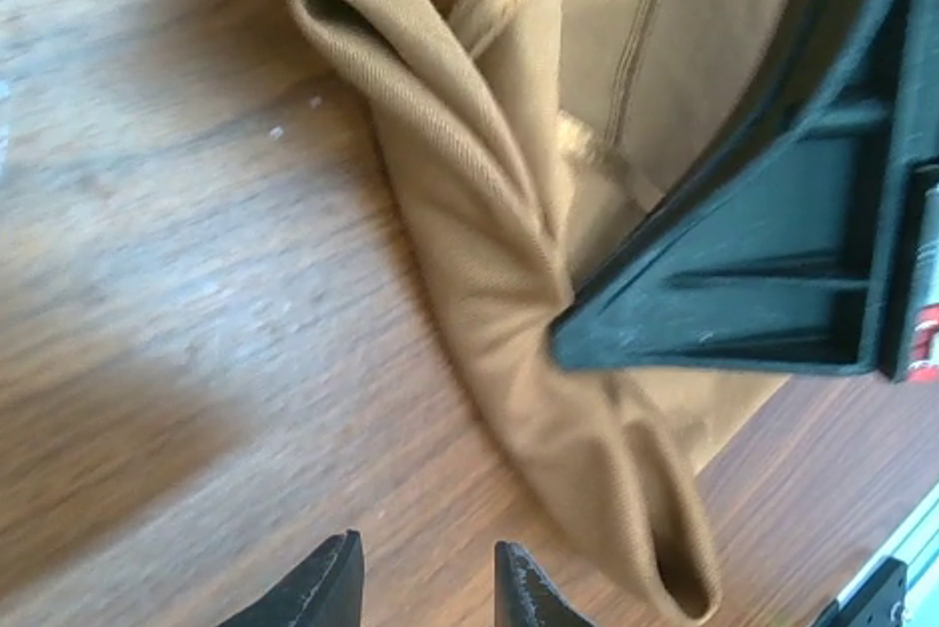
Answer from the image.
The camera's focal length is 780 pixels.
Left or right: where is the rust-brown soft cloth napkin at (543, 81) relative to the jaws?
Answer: right
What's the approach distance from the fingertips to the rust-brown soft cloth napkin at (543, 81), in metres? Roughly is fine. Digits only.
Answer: 0.12
